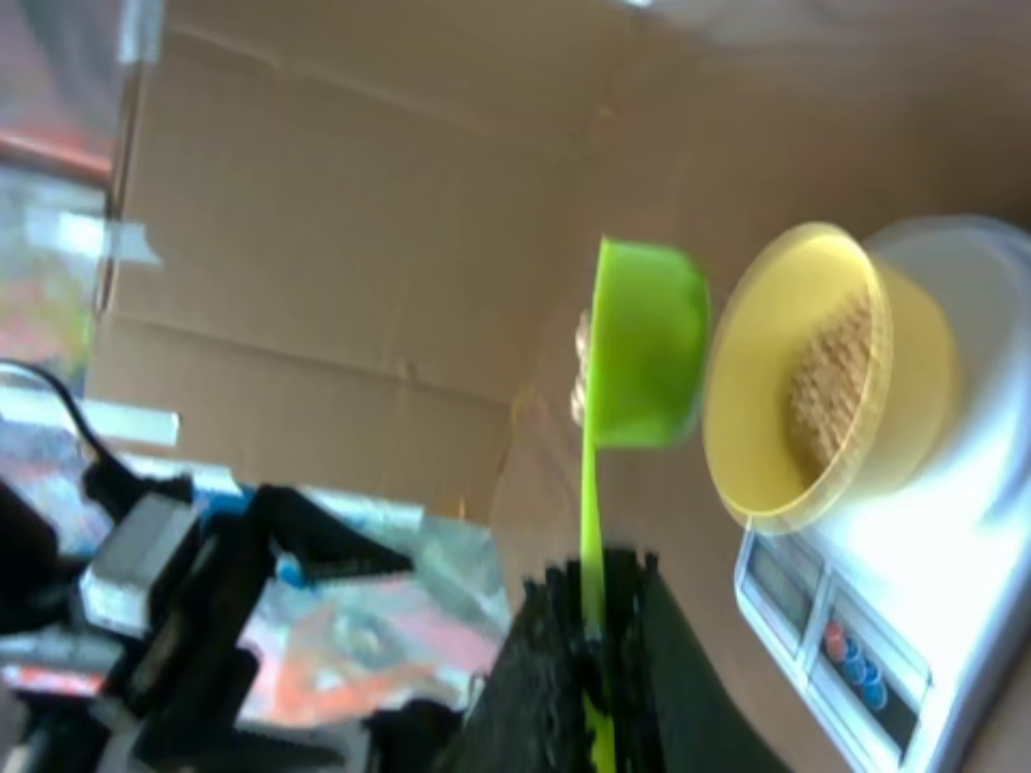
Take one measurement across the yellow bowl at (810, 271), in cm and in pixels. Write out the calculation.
Real size ≈ 11.3 cm
Edges: (730, 510), (901, 275)
Size in the image = √((901 - 730)² + (510 - 275)²) = 291 px
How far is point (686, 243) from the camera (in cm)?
61.4
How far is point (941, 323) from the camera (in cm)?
25.1
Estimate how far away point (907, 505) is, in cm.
26.0
